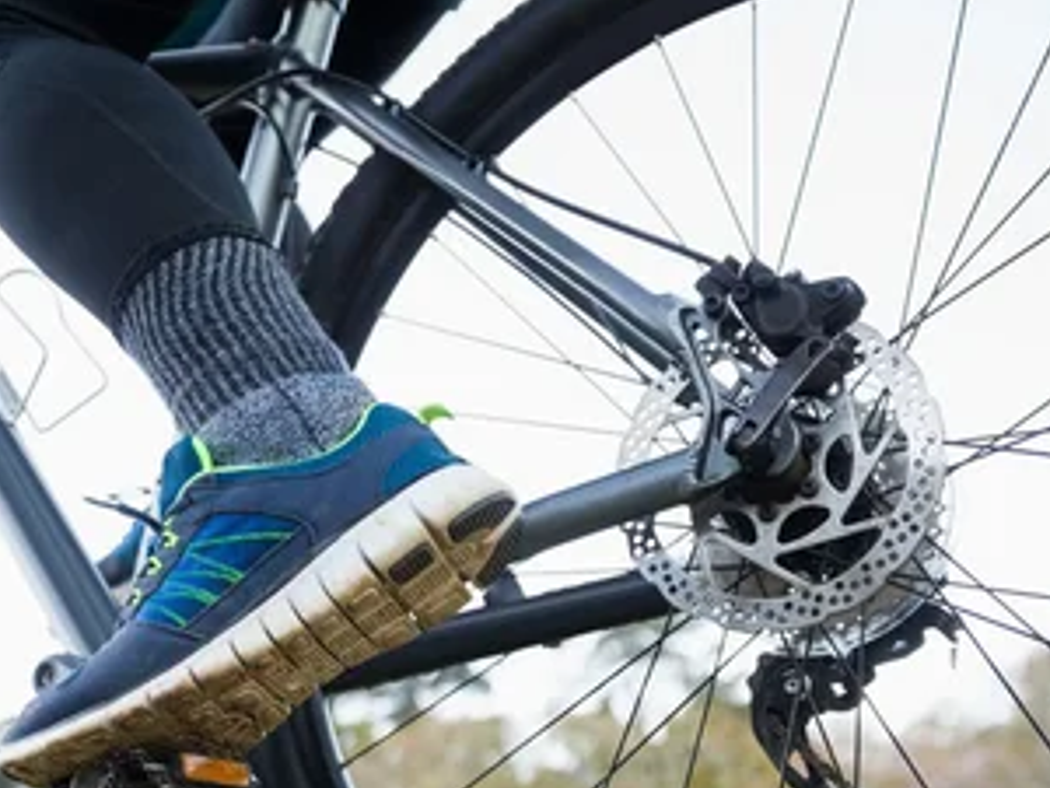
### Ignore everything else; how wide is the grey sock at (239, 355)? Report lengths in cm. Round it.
9

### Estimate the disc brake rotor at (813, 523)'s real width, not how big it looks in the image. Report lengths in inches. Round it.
7

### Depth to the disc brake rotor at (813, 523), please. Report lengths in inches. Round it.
38

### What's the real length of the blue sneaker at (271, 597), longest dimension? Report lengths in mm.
264

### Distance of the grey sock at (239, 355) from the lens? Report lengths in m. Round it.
0.91

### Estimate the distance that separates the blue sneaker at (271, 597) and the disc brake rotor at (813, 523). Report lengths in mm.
298

